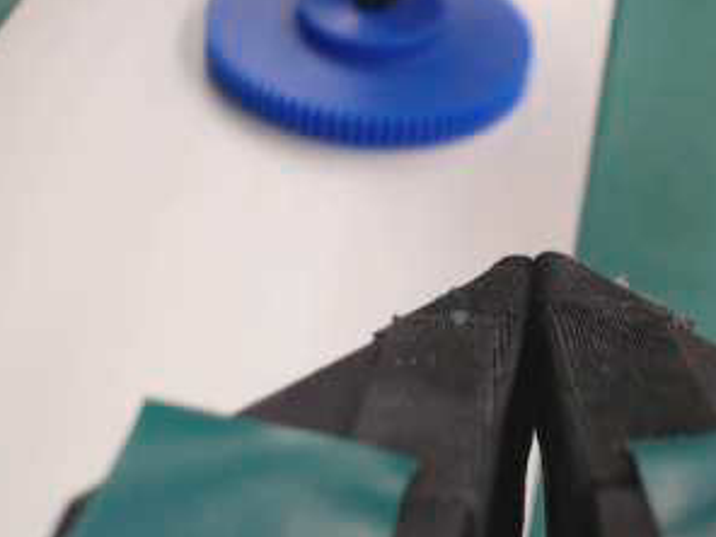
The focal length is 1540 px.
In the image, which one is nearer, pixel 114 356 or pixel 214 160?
pixel 114 356

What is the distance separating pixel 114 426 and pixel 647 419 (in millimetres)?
358

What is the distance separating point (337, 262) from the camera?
0.510 metres

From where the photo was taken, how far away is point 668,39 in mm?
634

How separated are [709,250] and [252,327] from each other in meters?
0.164

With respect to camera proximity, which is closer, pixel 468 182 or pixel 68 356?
pixel 68 356

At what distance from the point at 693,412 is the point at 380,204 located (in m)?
0.433

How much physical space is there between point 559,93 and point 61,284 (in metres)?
0.213

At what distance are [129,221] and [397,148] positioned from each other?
103mm

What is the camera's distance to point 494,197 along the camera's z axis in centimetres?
54.3

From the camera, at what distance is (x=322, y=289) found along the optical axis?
0.500 metres

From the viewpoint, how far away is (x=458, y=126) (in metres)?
0.565

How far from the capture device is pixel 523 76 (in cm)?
58.7

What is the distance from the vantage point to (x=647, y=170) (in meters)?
0.563

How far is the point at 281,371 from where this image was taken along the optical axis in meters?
0.470

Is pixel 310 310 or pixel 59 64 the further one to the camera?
pixel 59 64

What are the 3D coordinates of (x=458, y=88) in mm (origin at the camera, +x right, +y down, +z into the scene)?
(37, -67, 570)

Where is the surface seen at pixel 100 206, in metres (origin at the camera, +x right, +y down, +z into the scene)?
(-0.086, -0.021, 0.523)

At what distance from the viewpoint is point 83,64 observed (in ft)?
1.918

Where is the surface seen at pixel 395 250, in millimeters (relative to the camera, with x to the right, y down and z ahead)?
(13, -6, 517)

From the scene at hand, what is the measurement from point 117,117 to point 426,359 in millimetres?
458
